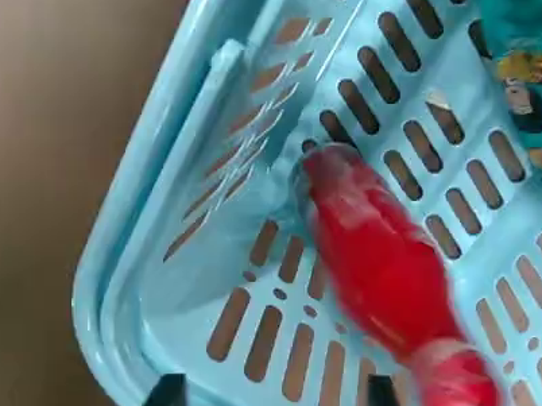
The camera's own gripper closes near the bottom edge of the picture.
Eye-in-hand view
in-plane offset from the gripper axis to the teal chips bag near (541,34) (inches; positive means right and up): 5, 5
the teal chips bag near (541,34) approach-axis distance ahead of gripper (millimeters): 119
